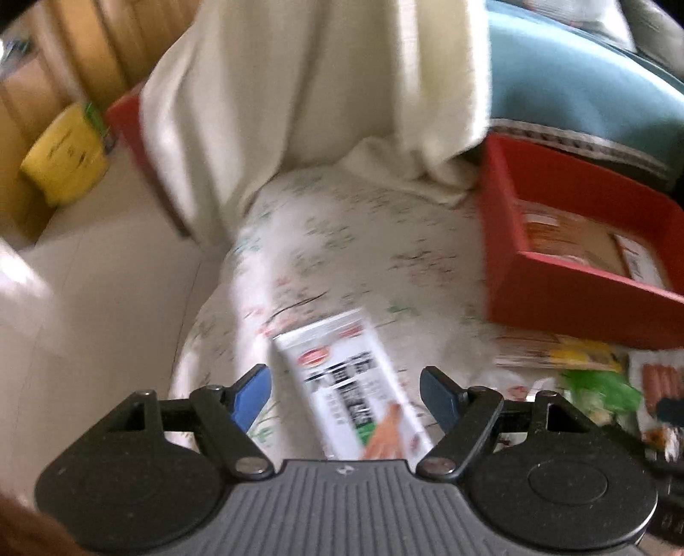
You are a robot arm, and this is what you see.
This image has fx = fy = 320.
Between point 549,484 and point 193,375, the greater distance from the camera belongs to point 193,375.
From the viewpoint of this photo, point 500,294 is 7 inches away.
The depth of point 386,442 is 7 inches.
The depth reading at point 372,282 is 9 inches.
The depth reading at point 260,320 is 9 inches.
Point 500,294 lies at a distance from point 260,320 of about 6 inches.
